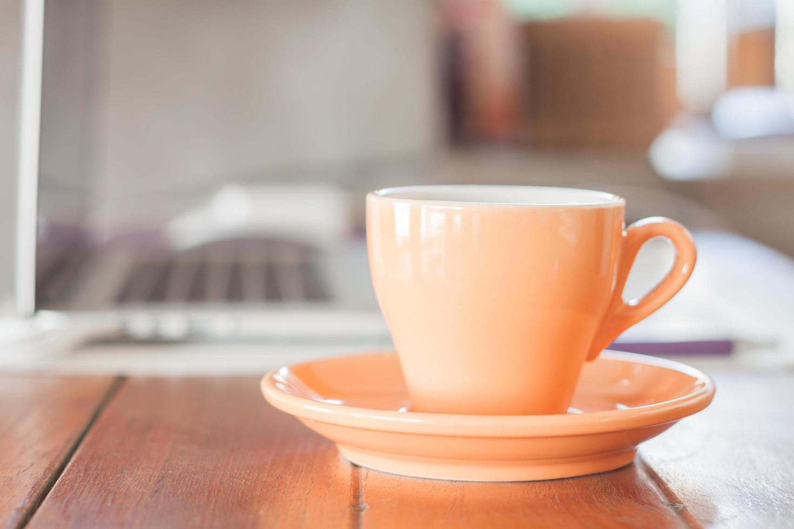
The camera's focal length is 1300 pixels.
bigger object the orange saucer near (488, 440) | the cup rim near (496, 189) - The orange saucer.
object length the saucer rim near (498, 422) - 13.4 cm.
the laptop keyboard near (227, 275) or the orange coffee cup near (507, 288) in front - The orange coffee cup.
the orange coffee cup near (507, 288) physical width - 7.4 cm.
